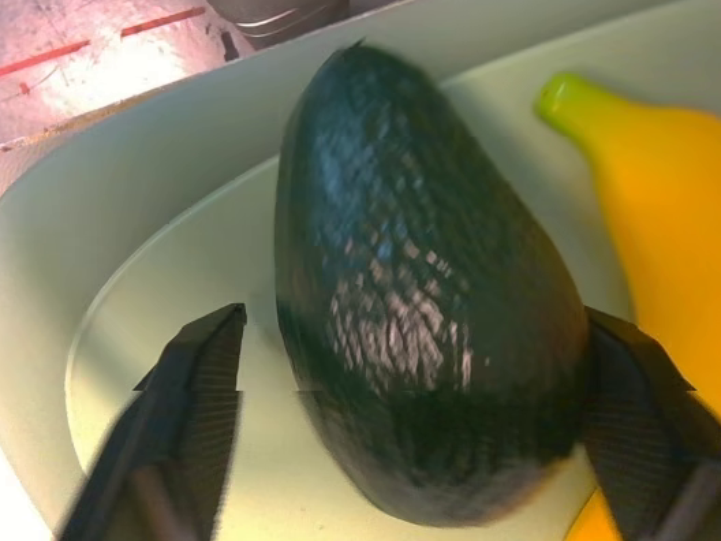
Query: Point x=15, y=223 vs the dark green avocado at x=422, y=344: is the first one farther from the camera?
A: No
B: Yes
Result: B
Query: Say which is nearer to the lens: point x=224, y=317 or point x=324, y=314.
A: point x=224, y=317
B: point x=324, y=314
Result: B
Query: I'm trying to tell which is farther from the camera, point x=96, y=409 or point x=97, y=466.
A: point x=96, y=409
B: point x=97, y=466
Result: A
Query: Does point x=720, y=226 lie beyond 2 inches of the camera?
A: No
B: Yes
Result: B
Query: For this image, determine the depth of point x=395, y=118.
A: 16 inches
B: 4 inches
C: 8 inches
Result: B
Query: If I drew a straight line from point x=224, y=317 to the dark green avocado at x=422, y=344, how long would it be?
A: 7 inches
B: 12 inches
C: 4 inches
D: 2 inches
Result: D
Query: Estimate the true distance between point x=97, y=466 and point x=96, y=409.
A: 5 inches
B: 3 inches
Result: B
